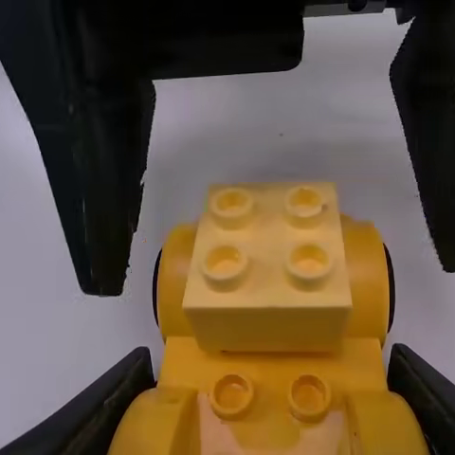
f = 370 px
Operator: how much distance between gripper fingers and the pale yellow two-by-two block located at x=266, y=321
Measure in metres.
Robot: 0.031
